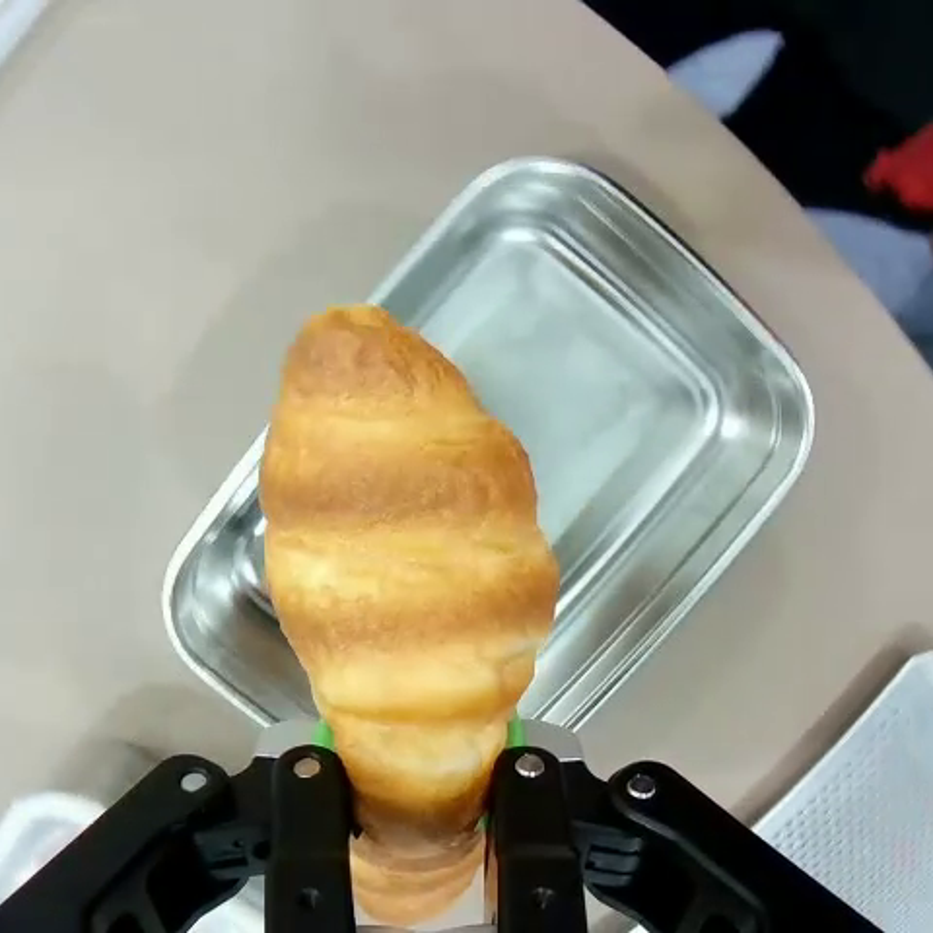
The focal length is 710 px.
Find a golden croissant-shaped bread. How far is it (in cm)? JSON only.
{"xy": [409, 562], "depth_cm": 10.3}
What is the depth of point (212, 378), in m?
0.24
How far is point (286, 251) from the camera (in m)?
0.23
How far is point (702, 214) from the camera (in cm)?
22.8
